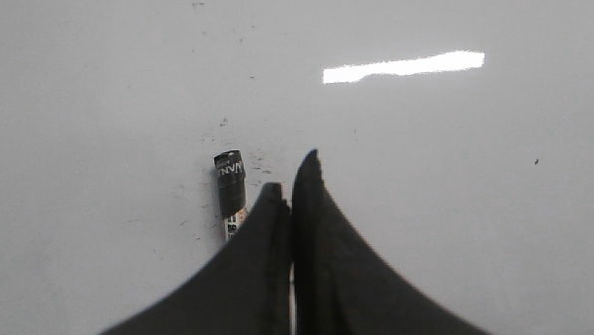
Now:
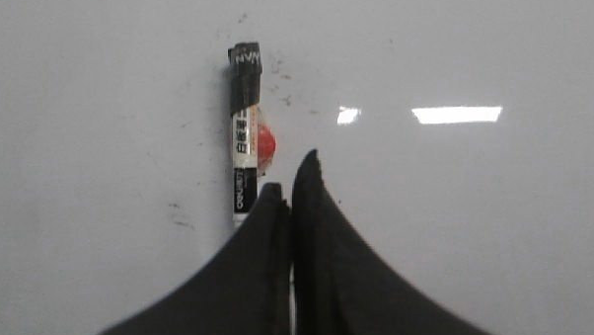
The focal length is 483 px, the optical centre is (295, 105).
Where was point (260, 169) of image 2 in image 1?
hidden
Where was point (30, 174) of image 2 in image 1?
[57, 279]
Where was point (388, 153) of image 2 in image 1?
[356, 232]
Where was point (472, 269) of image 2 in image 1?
hidden
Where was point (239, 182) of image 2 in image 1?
hidden
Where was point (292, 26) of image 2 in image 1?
[267, 125]
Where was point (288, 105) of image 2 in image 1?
hidden
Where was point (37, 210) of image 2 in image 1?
[67, 310]
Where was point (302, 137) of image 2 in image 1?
hidden
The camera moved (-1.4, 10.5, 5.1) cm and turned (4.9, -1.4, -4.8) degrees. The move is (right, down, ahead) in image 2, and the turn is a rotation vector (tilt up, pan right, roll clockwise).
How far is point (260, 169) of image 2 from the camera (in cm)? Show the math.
In image 1: hidden, so can't triangulate
Depth ≈ 31.1 cm
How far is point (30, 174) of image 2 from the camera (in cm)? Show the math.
In image 1: (57, 279)
Lens distortion: small
Without the rotation = (57, 279) rotated by (-4.9, 1.4, 4.8) degrees = (48, 304)
Disparity in y = 304 − 174 = 130 px
Pixels from centre = 304 − 105 = 199 px
Depth = (focal length × move down − pixels from centre × move ahead) / disparity = (483 × 10.5 − 199 × 5.1) / 130 = (5071.5 − 1014.9) / 130 = 4056.6 / 130 = 31.2 cm
